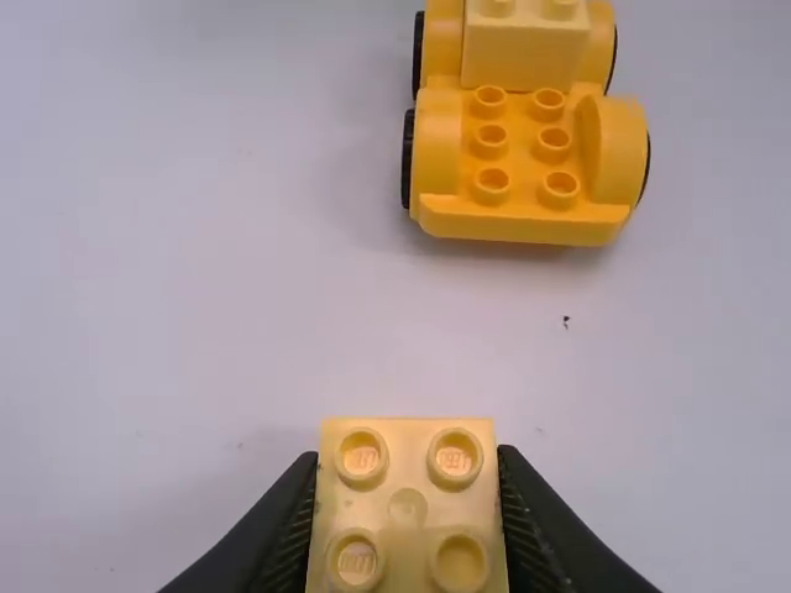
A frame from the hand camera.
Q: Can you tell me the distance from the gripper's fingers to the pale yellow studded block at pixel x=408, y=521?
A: About 1.5 cm
